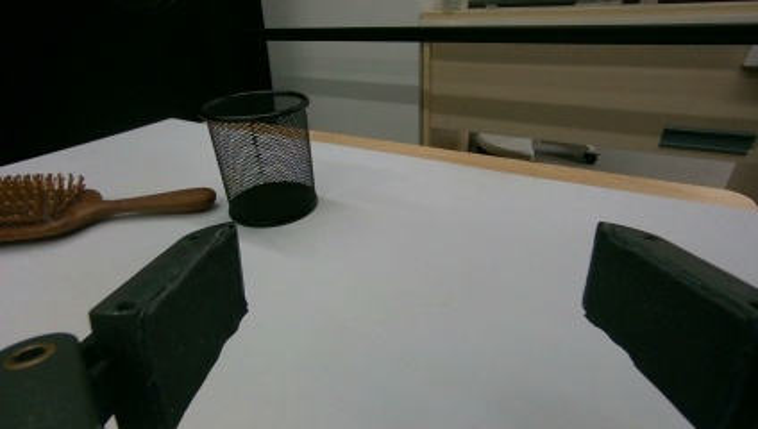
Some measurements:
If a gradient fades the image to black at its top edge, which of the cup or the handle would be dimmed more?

the cup

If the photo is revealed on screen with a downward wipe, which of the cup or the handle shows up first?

the cup

